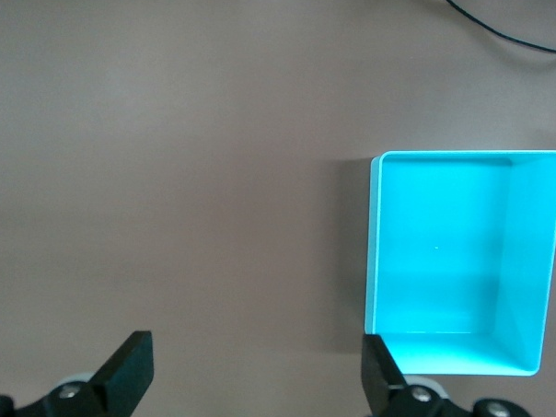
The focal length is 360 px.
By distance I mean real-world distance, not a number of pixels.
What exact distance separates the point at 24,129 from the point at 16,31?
0.483 ft

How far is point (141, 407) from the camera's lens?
65.7 centimetres

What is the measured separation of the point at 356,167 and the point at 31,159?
53.0 centimetres

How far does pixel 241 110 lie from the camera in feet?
1.832

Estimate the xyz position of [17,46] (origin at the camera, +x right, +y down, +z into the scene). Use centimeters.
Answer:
(-40.6, -25.2, 55.8)

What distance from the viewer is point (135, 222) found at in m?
0.597

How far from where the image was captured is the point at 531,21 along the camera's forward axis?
516 millimetres

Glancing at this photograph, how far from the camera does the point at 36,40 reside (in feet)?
1.821

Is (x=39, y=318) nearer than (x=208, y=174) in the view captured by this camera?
No

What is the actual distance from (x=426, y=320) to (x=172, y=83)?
57.4cm

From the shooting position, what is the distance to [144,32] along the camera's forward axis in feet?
1.791

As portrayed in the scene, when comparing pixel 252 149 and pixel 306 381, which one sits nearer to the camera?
pixel 252 149

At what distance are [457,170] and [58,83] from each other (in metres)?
0.649

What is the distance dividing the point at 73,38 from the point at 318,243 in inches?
19.78

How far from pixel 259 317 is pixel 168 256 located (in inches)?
7.32

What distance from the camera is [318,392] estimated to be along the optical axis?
635 mm

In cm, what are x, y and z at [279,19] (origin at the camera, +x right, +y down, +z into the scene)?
(0.2, -28.4, 53.4)

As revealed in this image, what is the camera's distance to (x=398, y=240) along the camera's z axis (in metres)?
0.583

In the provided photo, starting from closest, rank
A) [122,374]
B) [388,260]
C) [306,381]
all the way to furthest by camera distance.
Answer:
[122,374] < [388,260] < [306,381]

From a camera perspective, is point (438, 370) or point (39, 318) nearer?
point (438, 370)

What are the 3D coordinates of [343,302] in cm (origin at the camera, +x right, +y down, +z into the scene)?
(11.2, 16.0, 60.4)

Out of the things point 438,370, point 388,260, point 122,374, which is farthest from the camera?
point 388,260

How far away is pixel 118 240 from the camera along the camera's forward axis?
1.980 feet
